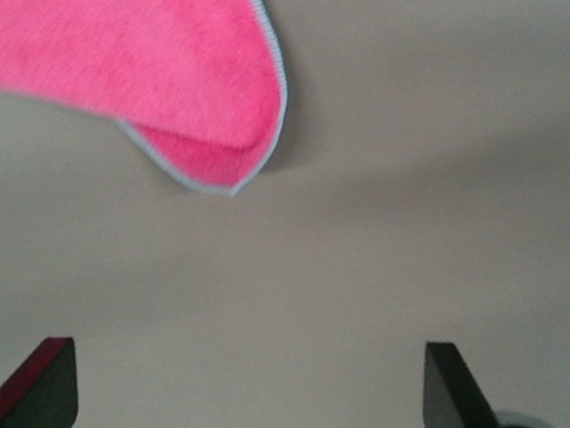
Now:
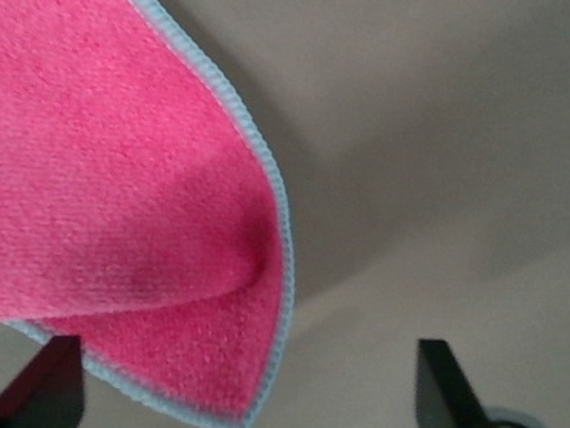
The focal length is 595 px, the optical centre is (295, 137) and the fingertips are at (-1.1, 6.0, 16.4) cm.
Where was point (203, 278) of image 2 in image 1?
[229, 134]
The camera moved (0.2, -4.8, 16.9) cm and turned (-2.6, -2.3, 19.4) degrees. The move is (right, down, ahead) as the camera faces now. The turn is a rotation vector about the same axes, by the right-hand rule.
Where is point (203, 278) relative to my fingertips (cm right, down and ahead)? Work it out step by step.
Same point in image 1: (229, 134)
Lens distortion: small
Without the rotation = (229, 134) rotated by (2.6, 2.3, -19.4) degrees = (251, 126)
Shift in y = 126 − 278 = -152 px
Pixels from centre = 126 − 137 = -11 px
Depth = (focal length × move down − pixels from centre × move ahead) / shift = (595 × (-4.8) − (-11) × 16.9) / (-152) = (-2856 − (-185.9)) / (-152) = -2670.1 / (-152) = 17.6 cm
Right of the camera = (x − centre x) × depth / focal length = (203 − 295) × 17.6 / 595 = -2.7 cm
Down from the camera = (y − centre y) × depth / focal length = (278 − 137) × 17.6 / 595 = 4.2 cm
Offset = (right, down, depth) − fingertips = (-2.7, 4.2, 17.6) − (-1.1, 6.0, 16.4) = (-1.6, -1.8, 1.2) cm
Between the fingers? maybe
